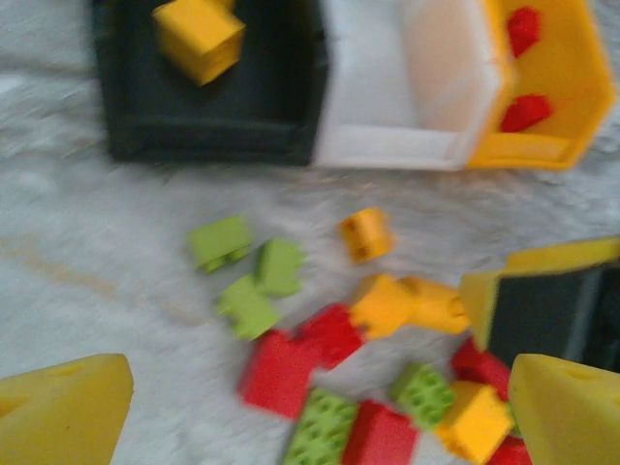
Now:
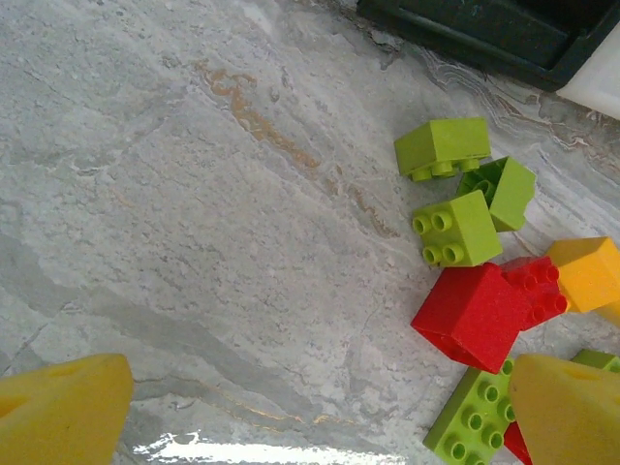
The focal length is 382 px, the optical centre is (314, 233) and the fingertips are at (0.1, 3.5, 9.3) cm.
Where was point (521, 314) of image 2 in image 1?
[309, 365]
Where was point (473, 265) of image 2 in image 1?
[256, 336]
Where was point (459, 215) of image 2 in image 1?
[235, 299]
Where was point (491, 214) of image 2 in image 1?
[263, 290]
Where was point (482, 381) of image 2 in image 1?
[308, 422]
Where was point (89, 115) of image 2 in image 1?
out of view
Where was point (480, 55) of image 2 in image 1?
[230, 160]
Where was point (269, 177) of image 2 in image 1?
[74, 311]
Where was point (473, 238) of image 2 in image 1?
[251, 315]
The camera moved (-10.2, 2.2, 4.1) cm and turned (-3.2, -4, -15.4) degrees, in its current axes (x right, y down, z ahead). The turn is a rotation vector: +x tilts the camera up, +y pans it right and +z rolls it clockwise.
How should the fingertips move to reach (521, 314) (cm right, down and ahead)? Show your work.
Same point in image 1: (309, 365)
Lens distortion: small
Without the rotation = (309, 365) rotated by (3.2, 4, 15.4) degrees = (304, 339)
Disparity in x = 304 − 521 = -217 px
Pixels from centre = 304 − 314 = -10 px
Depth = (focal length × move right − pixels from centre × move ahead) / disparity = (382 × (-10.2) − (-10) × 4.1) / (-217) = (-3896.4 − (-41)) / (-217) = -3855.4 / (-217) = 17.8 cm
Right of the camera ≈ 9.8 cm
Down from the camera ≈ 3.8 cm
Offset = (right, down, depth) − fingertips = (9.8, 3.8, 17.8) − (0.1, 3.5, 9.3) = (9.7, 0.3, 8.5) cm
Would the fingertips close on that exact spot? no
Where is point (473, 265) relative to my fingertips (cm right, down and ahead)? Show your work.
Same point in image 1: (256, 336)
Lens distortion: small
Without the rotation = (256, 336) rotated by (3.2, 4, 15.4) degrees = (261, 298)
Disparity in x = 261 − 473 = -212 px
Pixels from centre = 261 − 314 = -53 px
Depth = (focal length × move right − pixels from centre × move ahead) / disparity = (382 × (-10.2) − (-53) × 4.1) / (-212) = (-3896.4 − (-217.3)) / (-212) = -3679.1 / (-212) = 17.4 cm
Right of the camera = (x − centre x) × depth / focal length = (473 − 314) × 17.4 / 382 = 7.2 cm
Down from the camera = (y − centre y) × depth / focal length = (265 − 233) × 17.4 / 382 = 1.5 cm
Offset = (right, down, depth) − fingertips = (7.2, 1.5, 17.4) − (0.1, 3.5, 9.3) = (7.1, -2.0, 8.1) cm
Would the fingertips close on that exact spot? no
